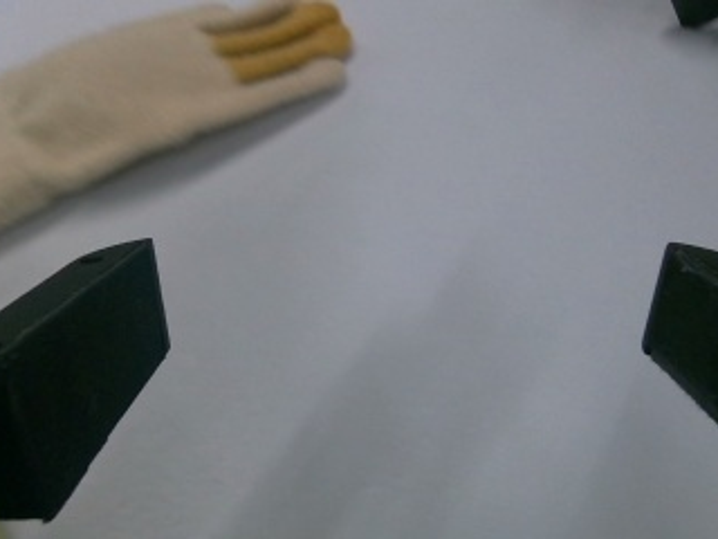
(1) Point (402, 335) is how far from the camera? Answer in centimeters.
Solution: 16.4 cm
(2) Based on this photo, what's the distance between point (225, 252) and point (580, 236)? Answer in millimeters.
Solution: 133 mm
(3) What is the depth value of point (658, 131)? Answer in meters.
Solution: 0.202 m
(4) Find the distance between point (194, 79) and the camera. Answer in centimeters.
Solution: 20.2 cm
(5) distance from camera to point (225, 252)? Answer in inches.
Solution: 7.3 in
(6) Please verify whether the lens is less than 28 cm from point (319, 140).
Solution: yes
